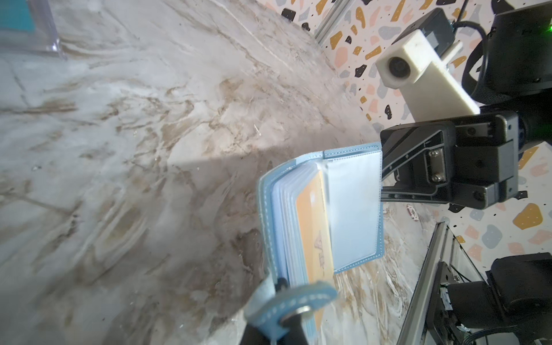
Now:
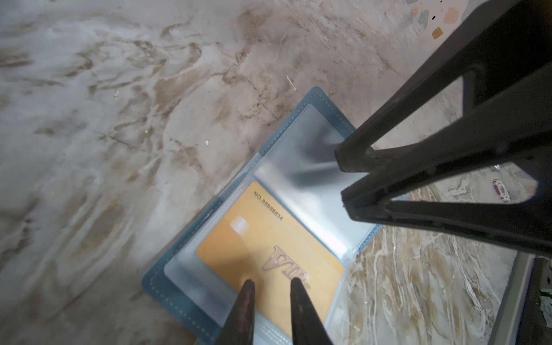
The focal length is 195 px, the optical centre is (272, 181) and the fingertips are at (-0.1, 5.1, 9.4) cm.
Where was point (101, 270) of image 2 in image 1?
[125, 252]
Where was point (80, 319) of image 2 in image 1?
[111, 284]
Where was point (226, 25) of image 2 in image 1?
[211, 88]
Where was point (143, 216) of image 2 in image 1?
[154, 216]
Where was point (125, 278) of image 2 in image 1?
[141, 258]
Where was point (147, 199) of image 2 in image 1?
[156, 205]
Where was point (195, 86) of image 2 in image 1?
[189, 130]
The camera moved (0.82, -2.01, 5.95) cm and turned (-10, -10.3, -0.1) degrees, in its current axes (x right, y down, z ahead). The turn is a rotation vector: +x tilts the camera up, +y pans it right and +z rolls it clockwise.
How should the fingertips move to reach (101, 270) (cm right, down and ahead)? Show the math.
Same point in image 1: (125, 252)
Lens distortion: small
Corrected for the turn = (125, 252) rotated by (10, 10.3, 0.1) degrees = (179, 210)
Disparity in x = 179 - 101 = 78 px
Pixels from centre = 179 - 272 = -93 px
Depth = (focal length · move right - pixels from centre · move ahead) / disparity = (195 · 0.82 - (-93) · 5.95) / 78 = (159.9 - (-553.35)) / 78 = 713.25 / 78 = 9.1 cm
Right of the camera ≈ -8.1 cm
Down from the camera ≈ 3.9 cm
Offset = (right, down, depth) - fingertips = (-8.1, 3.9, 9.1) - (-0.1, 5.1, 9.4) = (-8.0, -1.2, -0.3) cm
Is that point where the fingertips would close? no
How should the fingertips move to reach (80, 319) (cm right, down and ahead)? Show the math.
Same point in image 1: (111, 284)
Lens distortion: small
Corrected for the turn = (111, 284) rotated by (10, 10.3, 0.1) degrees = (171, 235)
Disparity in x = 171 - 80 = 91 px
Pixels from centre = 171 - 272 = -101 px
Depth = (focal length · move right - pixels from centre · move ahead) / disparity = (195 · 0.82 - (-101) · 5.95) / 91 = (159.9 - (-600.95)) / 91 = 760.85 / 91 = 8.4 cm
Right of the camera ≈ -8.3 cm
Down from the camera ≈ 5.5 cm
Offset = (right, down, depth) - fingertips = (-8.3, 5.5, 8.4) - (-0.1, 5.1, 9.4) = (-8.2, 0.4, -1.0) cm
Is that point where the fingertips would close? no
